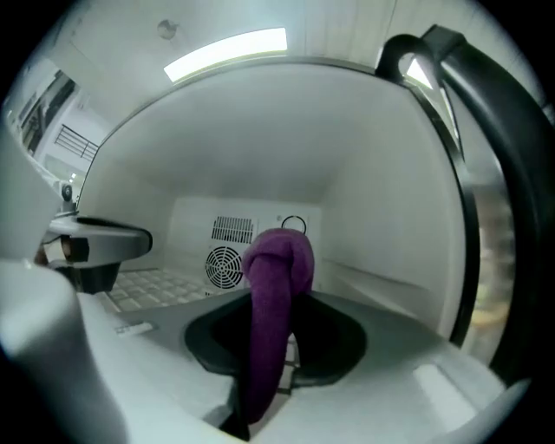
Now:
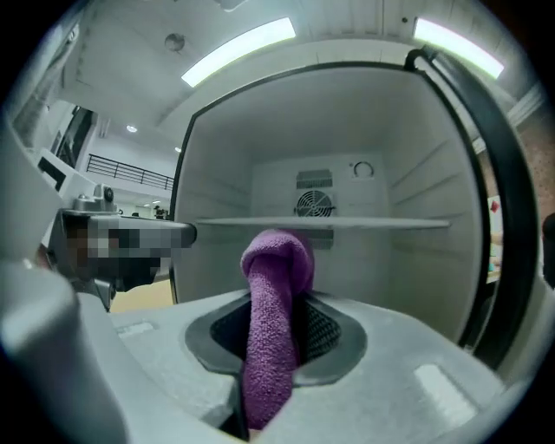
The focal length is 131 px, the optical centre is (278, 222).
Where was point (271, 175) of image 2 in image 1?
[189, 215]
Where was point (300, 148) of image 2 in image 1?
[218, 190]
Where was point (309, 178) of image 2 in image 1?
[227, 227]
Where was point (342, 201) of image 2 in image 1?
hidden
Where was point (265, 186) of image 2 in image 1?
[182, 226]
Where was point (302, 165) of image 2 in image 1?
[222, 208]
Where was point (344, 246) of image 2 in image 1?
hidden
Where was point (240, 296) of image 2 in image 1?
on the gripper
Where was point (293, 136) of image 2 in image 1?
[202, 177]
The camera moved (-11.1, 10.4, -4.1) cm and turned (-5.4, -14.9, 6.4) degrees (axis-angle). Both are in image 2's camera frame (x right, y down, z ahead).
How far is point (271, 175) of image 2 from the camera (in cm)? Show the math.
Same point in image 1: (189, 215)
Lens distortion: too large to triangulate
Estimated depth ≈ 34.8 cm
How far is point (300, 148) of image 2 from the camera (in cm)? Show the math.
Same point in image 1: (218, 190)
Lens distortion: too large to triangulate
Estimated depth ≈ 29.0 cm
